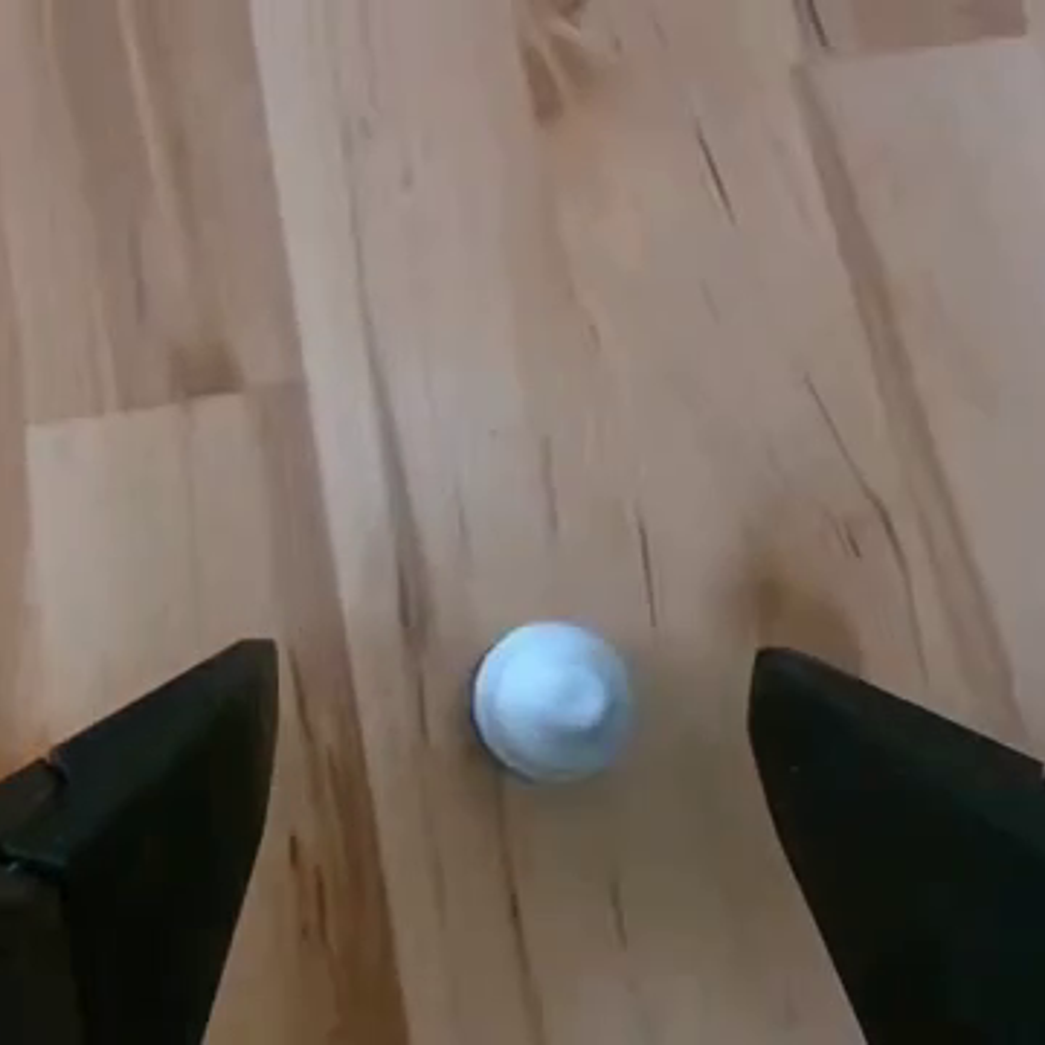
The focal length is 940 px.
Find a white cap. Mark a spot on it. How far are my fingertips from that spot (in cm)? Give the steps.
Where the fingertips would meet: at (535, 695), depth: about 11.0 cm
White cap: at (552, 706), depth: about 10.1 cm
Forward = object depth - fingertip depth = 10.1 - 11.0 = -0.9 cm
Right of the fingertips: about 0.1 cm
Down from the fingertips: about 0.0 cm
Distance = sqrt(forward^2 + right^2 + down^2) = sqrt((-0.9)^2 + 0.1^2 + 0.0^2) = 0.9 cm
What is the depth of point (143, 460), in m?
0.145
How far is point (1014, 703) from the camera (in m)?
0.139
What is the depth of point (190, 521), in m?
0.143
